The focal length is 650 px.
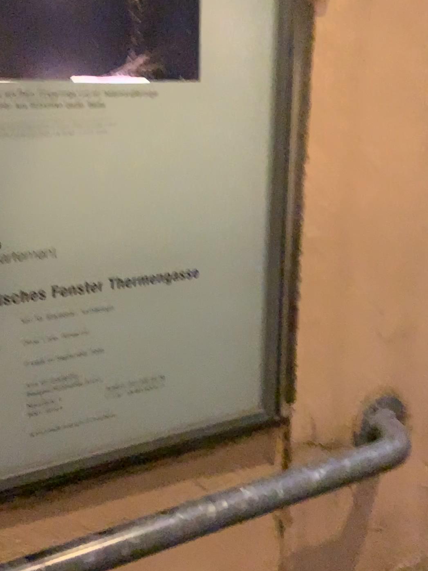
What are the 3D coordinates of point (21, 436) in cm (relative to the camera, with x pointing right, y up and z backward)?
(-22, -17, -73)

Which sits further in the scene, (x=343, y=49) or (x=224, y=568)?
(x=224, y=568)

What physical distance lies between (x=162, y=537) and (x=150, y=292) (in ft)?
0.92

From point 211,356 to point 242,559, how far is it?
34cm

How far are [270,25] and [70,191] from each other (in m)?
0.29

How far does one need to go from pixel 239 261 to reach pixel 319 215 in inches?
4.9

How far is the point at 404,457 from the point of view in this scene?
1.02 metres

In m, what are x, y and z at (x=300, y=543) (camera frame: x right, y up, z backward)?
(0.13, -0.39, -1.00)

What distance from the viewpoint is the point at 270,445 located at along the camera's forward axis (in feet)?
3.02

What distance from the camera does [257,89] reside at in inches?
29.4

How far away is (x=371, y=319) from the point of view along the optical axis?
939 millimetres

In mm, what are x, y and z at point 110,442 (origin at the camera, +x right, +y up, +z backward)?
(-124, -188, -783)

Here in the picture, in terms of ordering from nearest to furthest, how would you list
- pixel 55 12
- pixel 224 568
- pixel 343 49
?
pixel 343 49
pixel 55 12
pixel 224 568

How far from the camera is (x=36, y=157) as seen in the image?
653 mm

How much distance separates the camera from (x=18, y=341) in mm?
695

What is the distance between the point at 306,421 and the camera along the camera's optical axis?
93 centimetres

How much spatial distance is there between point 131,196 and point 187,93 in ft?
0.42

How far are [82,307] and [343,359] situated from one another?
1.31 feet

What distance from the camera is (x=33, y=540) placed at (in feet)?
2.51

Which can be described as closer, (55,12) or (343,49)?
(343,49)

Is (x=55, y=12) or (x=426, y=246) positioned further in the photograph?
(x=426, y=246)

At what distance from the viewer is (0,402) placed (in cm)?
71

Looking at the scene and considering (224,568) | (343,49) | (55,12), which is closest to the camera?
(343,49)
